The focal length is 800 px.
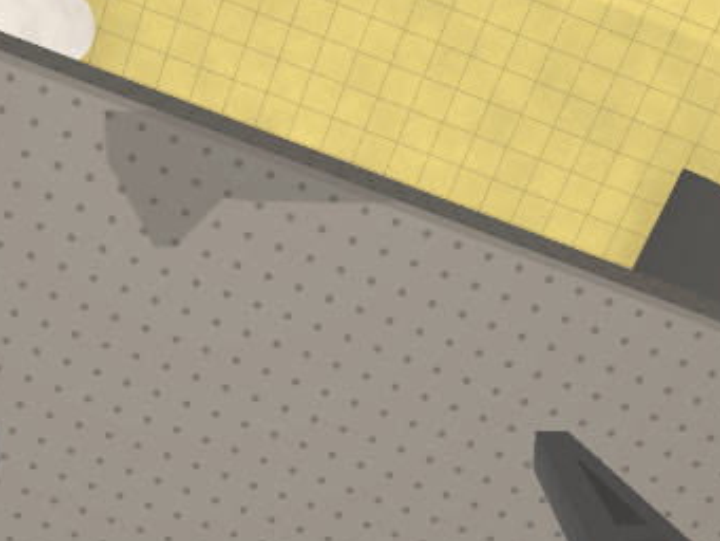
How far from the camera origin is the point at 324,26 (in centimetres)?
84.6

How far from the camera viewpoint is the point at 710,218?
814mm

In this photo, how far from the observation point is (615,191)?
91.1cm

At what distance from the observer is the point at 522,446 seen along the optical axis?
0.224m

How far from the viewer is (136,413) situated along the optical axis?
0.218 metres

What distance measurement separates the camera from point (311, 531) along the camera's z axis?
0.758ft

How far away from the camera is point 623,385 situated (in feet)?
0.716

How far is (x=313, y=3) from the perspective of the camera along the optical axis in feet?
2.750
